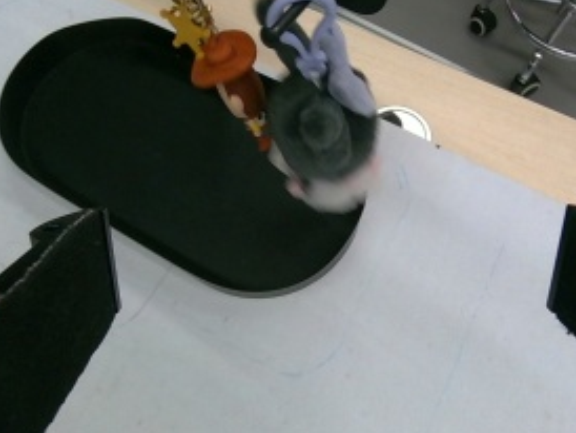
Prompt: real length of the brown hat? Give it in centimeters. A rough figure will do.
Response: 4 centimetres

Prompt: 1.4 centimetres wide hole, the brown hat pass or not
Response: no

